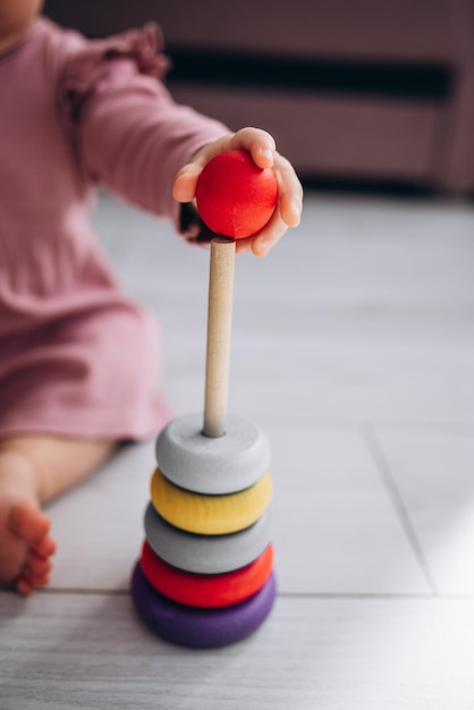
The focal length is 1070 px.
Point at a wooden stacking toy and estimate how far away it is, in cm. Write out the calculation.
Location: (213, 461)
Endpoints: (196, 644), (237, 151)
Apparent size = sqrt((237 - 196)**2 + (644 - 151)**2) = 495 px
Real size ~ 25.4 cm
Depth = focal length * real size / apparent size = 1070 * 25.4 / 495 = 54.9 cm
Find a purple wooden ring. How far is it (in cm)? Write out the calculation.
Location: (200, 618)
Endpoints: (136, 610), (264, 619)
Apparent size = sqrt((264 - 136)**2 + (619 - 610)**2) = 128 px
Real size ~ 6.7 cm
Depth = focal length * real size / apparent size = 1070 * 6.7 / 128 = 56.0 cm
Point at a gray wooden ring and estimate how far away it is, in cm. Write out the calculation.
Location: (206, 544)
Endpoints: (149, 542), (264, 548)
Apparent size = sqrt((264 - 149)**2 + (548 - 542)**2) = 115 px
Real size ~ 5.9 cm
Depth = focal length * real size / apparent size = 1070 * 5.9 / 115 = 54.9 cm
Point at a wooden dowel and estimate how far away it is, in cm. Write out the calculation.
Location: (218, 335)
Endpoints: (213, 434), (222, 237)
Apparent size = sqrt((222 - 213)**2 + (434 - 237)**2) = 197 px
Real size ~ 9.7 cm
Depth = focal length * real size / apparent size = 1070 * 9.7 / 197 = 52.7 cm
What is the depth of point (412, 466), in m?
0.726
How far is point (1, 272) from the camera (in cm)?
71.7
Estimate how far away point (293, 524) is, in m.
0.660
